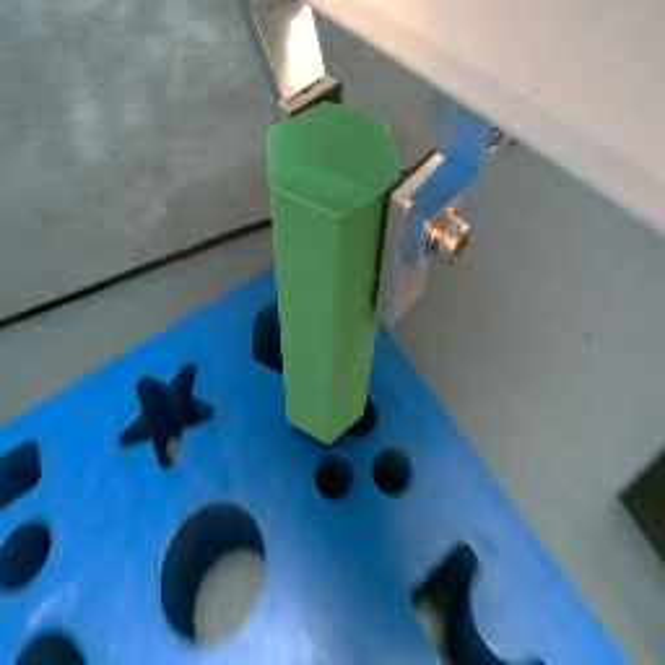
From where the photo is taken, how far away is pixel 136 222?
317 millimetres

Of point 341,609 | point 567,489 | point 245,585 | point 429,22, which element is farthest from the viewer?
point 567,489

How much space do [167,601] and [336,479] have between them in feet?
0.28

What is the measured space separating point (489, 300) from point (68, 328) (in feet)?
1.03

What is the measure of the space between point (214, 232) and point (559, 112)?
0.30 metres

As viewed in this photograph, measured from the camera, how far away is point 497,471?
9.39 inches

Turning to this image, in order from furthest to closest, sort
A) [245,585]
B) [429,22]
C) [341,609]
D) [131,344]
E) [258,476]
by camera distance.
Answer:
[131,344], [245,585], [258,476], [341,609], [429,22]

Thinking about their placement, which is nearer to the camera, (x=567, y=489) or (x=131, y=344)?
(x=567, y=489)

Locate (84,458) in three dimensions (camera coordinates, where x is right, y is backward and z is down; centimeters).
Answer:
(-11.5, -19.3, 4.4)

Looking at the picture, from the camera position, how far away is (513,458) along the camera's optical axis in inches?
9.54

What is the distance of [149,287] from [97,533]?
0.17 metres

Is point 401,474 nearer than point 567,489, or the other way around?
point 401,474

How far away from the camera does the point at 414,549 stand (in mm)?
170

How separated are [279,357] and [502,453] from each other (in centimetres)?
14.5

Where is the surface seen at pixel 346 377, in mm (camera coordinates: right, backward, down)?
(8, -155, 12)

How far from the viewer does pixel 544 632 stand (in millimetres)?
153

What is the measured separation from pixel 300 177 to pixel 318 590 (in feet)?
0.40

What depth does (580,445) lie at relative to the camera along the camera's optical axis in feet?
0.80

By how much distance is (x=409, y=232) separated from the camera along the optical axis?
0.360ft

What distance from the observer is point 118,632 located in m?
0.16

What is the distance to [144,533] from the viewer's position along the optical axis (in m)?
0.17

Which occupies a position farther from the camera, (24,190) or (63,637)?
(24,190)

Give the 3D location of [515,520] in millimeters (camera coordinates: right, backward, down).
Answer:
(82, -174, 60)
